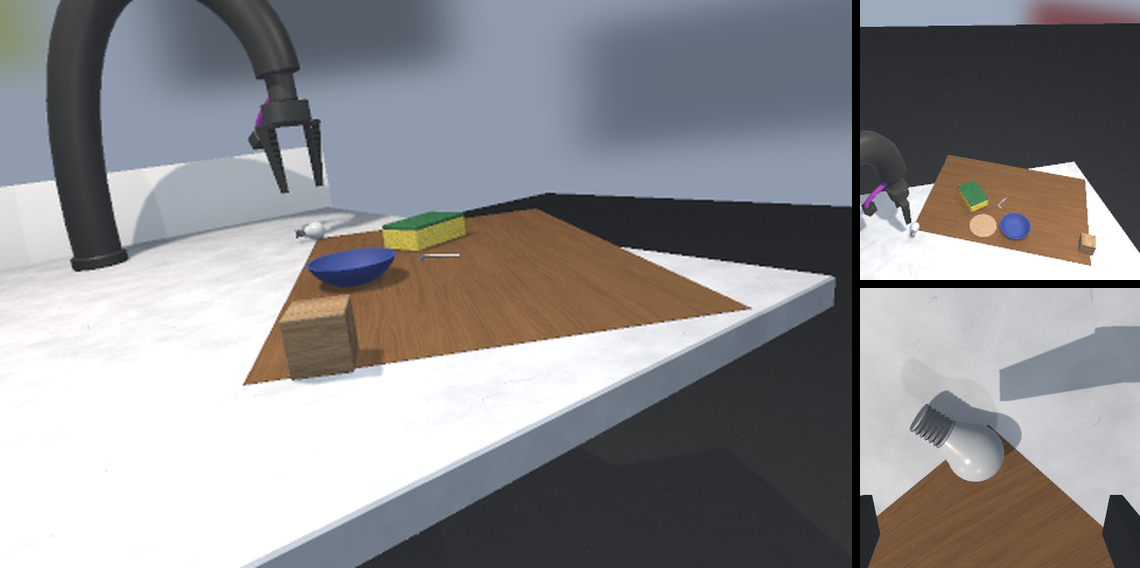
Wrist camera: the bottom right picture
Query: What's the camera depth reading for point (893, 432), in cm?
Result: about 19.7cm
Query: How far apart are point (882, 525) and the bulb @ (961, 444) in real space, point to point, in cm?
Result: about 10.6cm
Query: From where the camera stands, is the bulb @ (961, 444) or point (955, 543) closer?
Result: the bulb @ (961, 444)
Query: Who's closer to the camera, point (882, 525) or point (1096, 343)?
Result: point (1096, 343)
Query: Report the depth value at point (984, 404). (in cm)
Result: about 18.9cm
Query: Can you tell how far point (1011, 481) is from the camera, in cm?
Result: about 21.7cm
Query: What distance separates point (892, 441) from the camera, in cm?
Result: about 20.0cm
